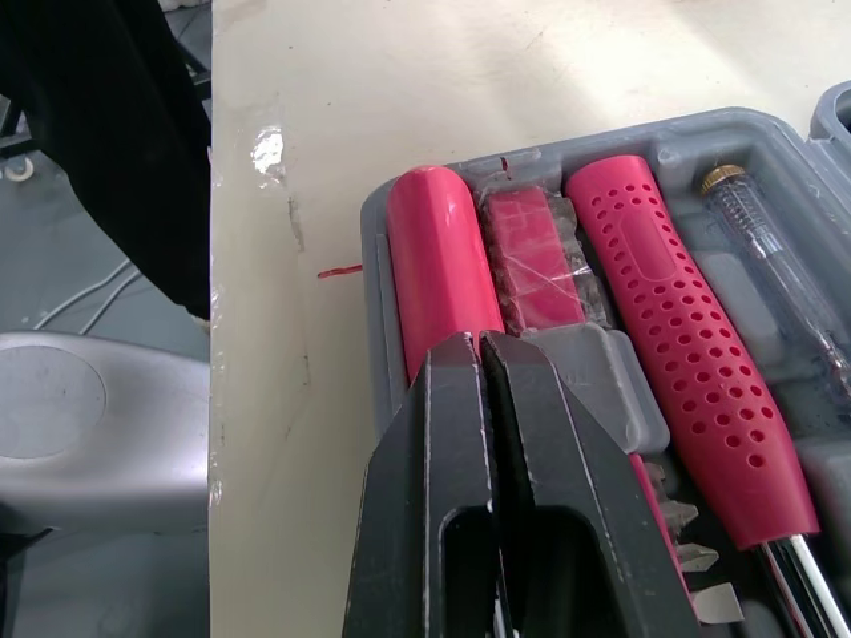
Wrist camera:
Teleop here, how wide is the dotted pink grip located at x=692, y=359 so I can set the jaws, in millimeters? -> Approximately 20 mm
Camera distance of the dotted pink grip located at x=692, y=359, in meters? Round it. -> Approximately 0.11 m
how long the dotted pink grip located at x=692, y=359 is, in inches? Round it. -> Approximately 4 in
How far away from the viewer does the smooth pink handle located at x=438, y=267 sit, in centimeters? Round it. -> Approximately 11 cm
